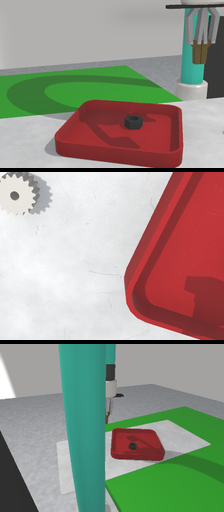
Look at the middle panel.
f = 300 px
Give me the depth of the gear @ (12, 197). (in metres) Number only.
0.216
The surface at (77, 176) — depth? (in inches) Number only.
8.9
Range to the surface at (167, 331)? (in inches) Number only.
11.5
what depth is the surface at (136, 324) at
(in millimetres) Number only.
287
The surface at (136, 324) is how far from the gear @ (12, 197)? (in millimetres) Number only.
160
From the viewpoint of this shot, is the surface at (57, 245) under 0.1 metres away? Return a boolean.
false
